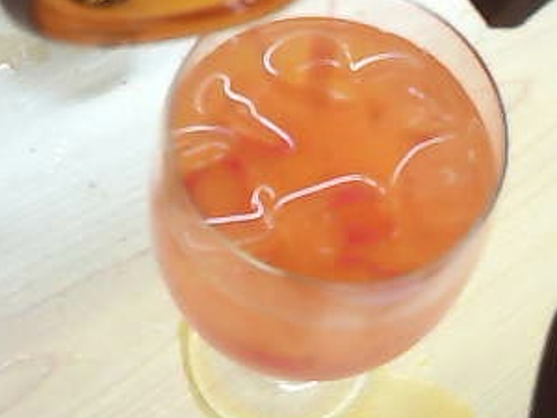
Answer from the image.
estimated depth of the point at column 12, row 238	354 millimetres
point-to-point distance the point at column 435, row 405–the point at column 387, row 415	20 millimetres
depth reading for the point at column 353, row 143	168 millimetres
